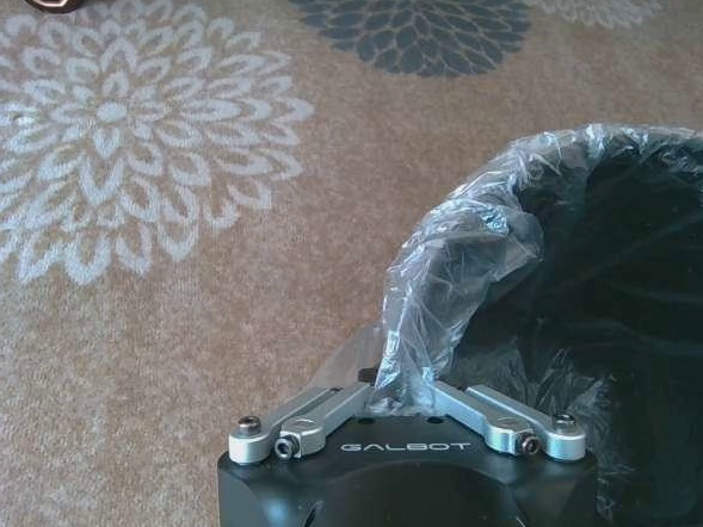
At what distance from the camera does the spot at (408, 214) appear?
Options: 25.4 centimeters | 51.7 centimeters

51.7 centimeters

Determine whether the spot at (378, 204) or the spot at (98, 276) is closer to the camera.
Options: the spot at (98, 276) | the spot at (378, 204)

the spot at (98, 276)

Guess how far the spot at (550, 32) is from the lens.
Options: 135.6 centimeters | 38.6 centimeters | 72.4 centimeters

72.4 centimeters

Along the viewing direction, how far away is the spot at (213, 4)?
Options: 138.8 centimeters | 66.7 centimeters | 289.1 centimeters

66.7 centimeters

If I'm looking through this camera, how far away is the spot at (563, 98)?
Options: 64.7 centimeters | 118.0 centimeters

64.7 centimeters

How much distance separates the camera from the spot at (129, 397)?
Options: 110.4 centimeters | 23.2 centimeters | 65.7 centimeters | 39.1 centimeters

39.1 centimeters

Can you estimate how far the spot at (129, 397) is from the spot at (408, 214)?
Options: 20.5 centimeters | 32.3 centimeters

32.3 centimeters

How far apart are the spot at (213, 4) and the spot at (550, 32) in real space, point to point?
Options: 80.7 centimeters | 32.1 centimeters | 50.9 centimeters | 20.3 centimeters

50.9 centimeters

